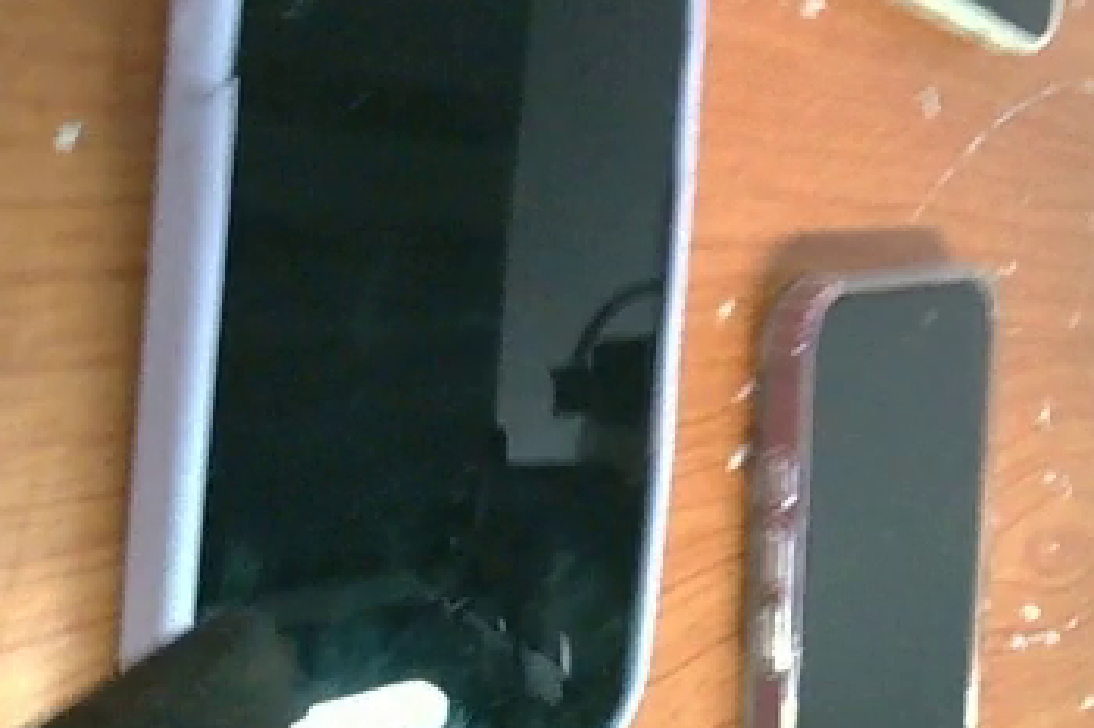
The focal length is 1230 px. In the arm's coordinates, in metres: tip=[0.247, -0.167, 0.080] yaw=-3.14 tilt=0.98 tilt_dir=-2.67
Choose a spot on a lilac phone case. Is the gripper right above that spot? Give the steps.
Lilac phone case: at (182, 198)
Going straight down, the gripper lands at: (262, 536)
Error right in the image ≈ -0.008 m
Error up in the image ≈ 0.037 m
Image right, in the arm's axes = (cos(yaw), sin(yaw)) = (cos(-3.14), sin(-3.14)) = (-1.000, -0.002)
Image up, in the arm's axes = (-sin(yaw), cos(yaw)) = (0.002, -1.000)
Move = error right × image right + error up × image up = -0.008 × (-1.000, -0.002) + 0.037 × (0.002, -1.000) = (0.008, -0.037) m
Goal = tip + move = (0.247, -0.167) + (0.008, -0.037) = (0.255, -0.204) m
Distance to move = √(0.008² + (-0.037)²) = 0.038 m
Lined up (within 0.02 m)? 0.038 ≥ 0.02, so no
